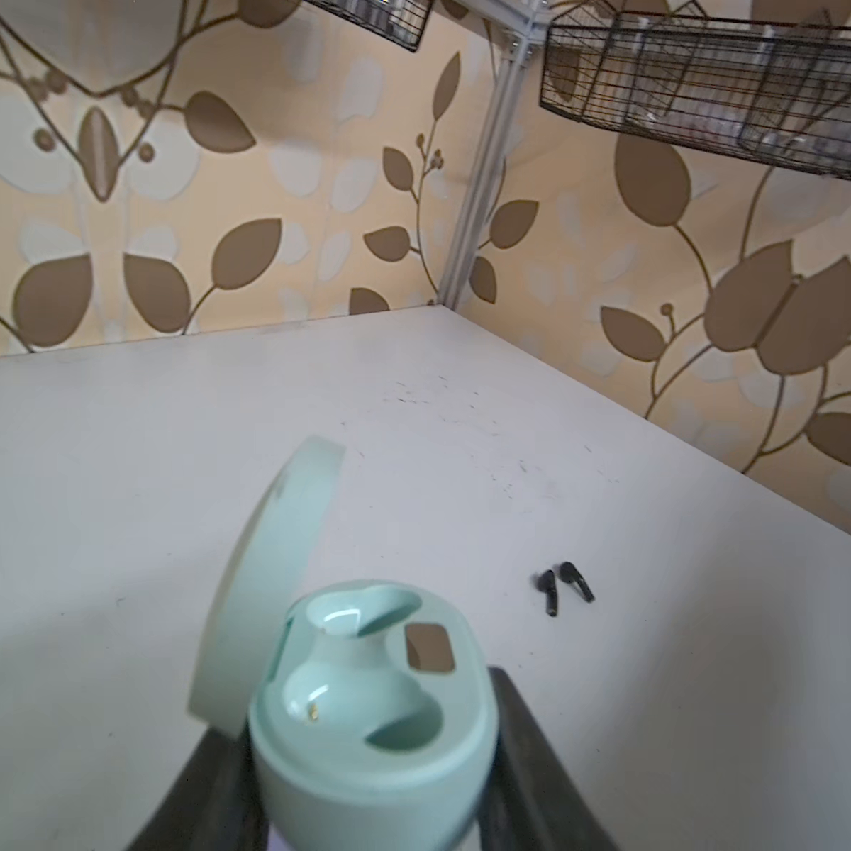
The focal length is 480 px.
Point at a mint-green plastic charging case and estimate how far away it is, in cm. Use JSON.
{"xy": [354, 675], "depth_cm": 7.9}
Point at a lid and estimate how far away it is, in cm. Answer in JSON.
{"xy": [227, 671], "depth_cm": 6.9}
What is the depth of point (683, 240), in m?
0.651
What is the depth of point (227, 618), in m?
0.068
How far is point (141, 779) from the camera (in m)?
0.217
